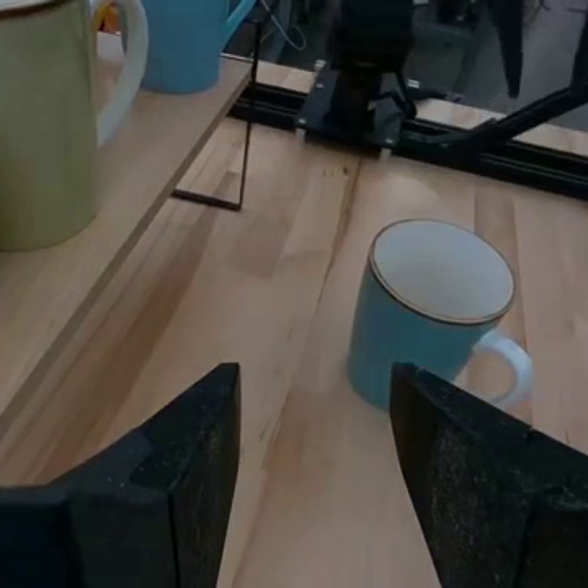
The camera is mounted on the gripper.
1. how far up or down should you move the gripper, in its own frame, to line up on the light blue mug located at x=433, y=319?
6.5 centimetres down
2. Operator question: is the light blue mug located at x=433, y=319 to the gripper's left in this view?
nope
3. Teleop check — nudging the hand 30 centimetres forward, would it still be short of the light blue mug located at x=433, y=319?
nope
